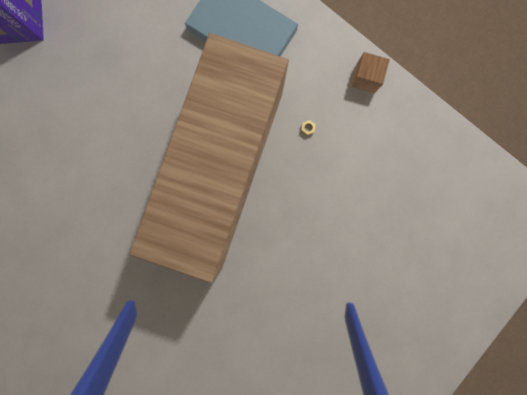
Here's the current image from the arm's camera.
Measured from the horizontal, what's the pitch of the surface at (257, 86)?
Approximately 0°.

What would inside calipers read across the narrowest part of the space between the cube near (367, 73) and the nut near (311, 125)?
Approximately 55 mm.

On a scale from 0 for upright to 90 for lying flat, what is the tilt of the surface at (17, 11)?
Approximately 0°.

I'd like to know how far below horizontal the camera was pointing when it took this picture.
Approximately 87°.

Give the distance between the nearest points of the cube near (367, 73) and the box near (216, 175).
Approximately 70 mm.

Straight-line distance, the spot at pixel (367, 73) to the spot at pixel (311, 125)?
Approximately 71 mm.

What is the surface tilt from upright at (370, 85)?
Approximately 0°.

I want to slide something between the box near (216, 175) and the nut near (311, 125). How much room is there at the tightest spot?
Approximately 29 mm.

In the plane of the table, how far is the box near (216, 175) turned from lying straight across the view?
Approximately 71°.

